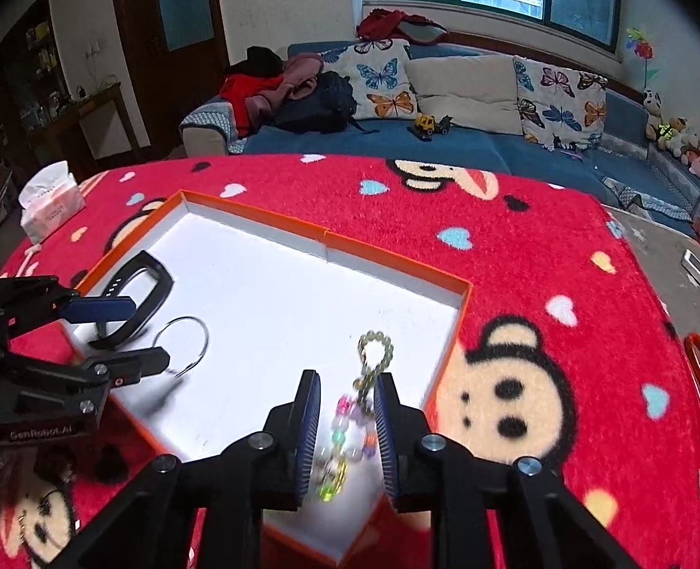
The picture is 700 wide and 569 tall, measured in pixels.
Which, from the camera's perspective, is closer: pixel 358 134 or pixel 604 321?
pixel 604 321

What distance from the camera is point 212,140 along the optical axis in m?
1.111

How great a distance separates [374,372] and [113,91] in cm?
272.1

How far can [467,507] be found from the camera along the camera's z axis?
0.172 feet

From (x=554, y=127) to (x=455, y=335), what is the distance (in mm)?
1658

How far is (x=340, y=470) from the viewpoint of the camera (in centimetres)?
15.5

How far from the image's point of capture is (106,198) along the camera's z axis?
387mm

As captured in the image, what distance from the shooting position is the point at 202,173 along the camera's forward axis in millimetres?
392

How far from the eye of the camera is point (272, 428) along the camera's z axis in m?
0.086

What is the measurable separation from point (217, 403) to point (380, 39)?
1815 mm

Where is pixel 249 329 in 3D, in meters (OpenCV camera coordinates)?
(-0.072, 0.032, 0.220)

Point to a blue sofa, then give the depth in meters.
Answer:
[474, 143], 1.194 meters

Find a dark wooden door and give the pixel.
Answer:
(171, 34)

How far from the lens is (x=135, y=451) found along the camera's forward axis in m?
0.158

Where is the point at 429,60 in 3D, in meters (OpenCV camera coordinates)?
(0.398, -1.116, 1.266)

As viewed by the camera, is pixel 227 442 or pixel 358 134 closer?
pixel 227 442

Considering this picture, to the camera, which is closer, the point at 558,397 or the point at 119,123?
the point at 558,397

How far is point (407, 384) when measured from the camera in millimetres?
191

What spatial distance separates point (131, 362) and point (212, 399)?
6.2cm
